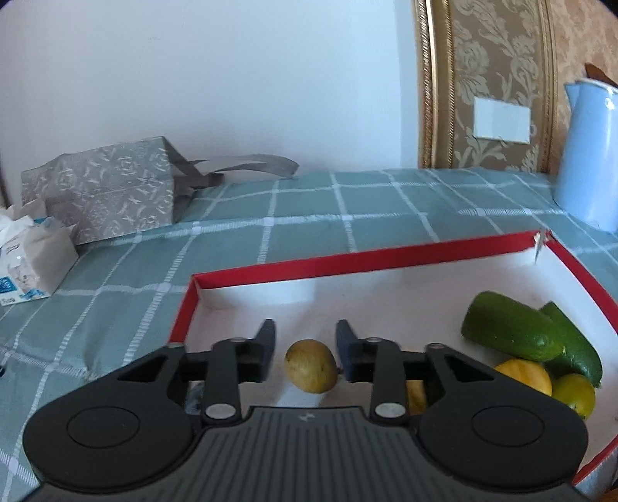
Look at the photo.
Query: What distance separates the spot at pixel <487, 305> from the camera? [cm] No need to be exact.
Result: 15 cm.
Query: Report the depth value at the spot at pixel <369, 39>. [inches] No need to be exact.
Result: 19 in.
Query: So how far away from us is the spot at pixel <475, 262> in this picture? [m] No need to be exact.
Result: 0.21 m.
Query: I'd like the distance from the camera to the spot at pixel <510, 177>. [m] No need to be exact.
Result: 0.43 m.
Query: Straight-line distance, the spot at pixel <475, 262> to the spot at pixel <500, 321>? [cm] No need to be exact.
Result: 9 cm.
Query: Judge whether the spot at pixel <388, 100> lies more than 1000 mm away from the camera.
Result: No.
